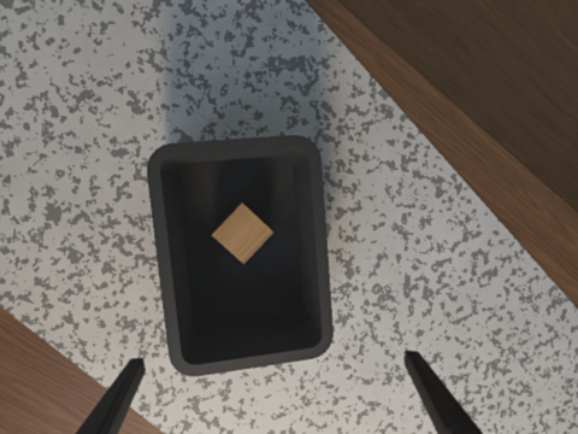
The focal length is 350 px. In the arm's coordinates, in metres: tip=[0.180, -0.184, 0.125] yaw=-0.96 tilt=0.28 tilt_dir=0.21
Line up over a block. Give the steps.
Block: pixel (242, 233)
Going straight down, the gripper lands at: (252, 263)
Error right in the image: about -0.007 m
Error up in the image: about 0.027 m
Image right, in the arm's axes = (cos(yaw), sin(yaw)) = (cos(-0.96), sin(-0.96)) = (0.574, -0.819)
Image up, in the arm's axes = (-sin(yaw), cos(yaw)) = (0.819, 0.574)
Move = error right * image right + error up * image up = -0.007 * (0.574, -0.819) + 0.027 * (0.819, 0.574) = (0.018, 0.021) m
New position = tip + move = (0.180, -0.184) + (0.018, 0.021) = (0.198, -0.163) m
Distance to move = sqrt(0.018^2 + 0.021^2) = 0.028 m
Lined up before the move (within 0.02 m)? 0.028 >= 0.02, so no
